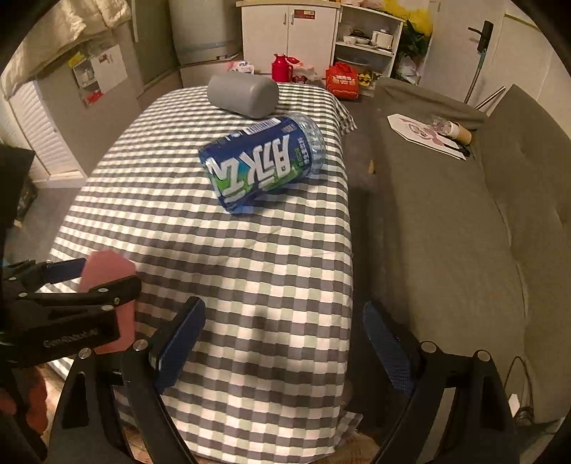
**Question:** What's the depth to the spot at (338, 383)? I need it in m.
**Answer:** 0.141 m.

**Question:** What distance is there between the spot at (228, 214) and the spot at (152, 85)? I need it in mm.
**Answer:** 1735 mm.

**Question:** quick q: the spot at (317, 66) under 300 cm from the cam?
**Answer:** Yes.

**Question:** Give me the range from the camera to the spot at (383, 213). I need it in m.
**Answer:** 0.621 m.

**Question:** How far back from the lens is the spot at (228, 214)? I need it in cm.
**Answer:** 21.2 cm.

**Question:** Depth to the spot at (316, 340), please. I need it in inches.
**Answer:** 6.1 in.

